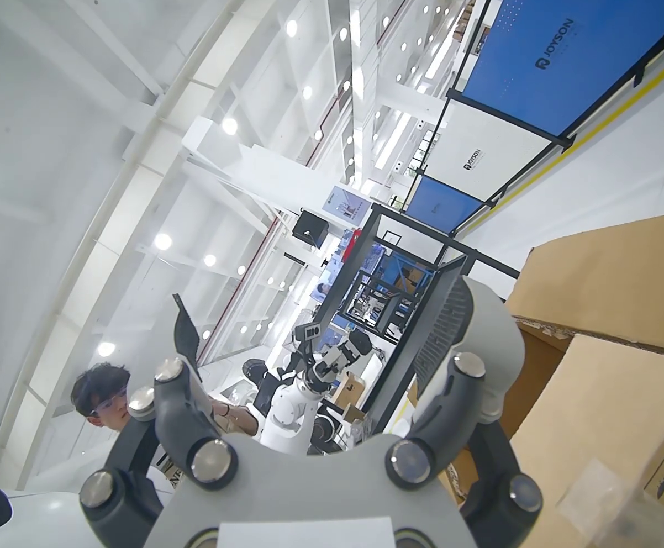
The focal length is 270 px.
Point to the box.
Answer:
(590, 286)

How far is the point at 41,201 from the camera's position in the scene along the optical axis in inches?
87.42

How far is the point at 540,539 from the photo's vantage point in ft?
0.61

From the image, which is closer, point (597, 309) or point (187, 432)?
point (187, 432)

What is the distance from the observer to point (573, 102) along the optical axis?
1934 mm

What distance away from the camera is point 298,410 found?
1.922 ft

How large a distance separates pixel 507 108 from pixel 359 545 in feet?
10.10

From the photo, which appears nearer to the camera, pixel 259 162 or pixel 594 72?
pixel 594 72

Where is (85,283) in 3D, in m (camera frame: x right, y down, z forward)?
(-2.674, 0.117, 2.749)

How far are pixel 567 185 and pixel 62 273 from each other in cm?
476.3

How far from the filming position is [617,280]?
9.44 inches

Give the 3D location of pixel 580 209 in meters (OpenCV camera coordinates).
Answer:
(1.571, -0.402, 1.644)

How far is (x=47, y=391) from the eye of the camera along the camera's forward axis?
2.66 meters

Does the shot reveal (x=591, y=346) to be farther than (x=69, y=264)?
No

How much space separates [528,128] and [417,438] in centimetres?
312.3

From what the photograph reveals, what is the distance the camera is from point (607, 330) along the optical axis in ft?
0.74

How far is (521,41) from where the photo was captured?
1733 mm

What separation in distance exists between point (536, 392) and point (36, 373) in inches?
171.68
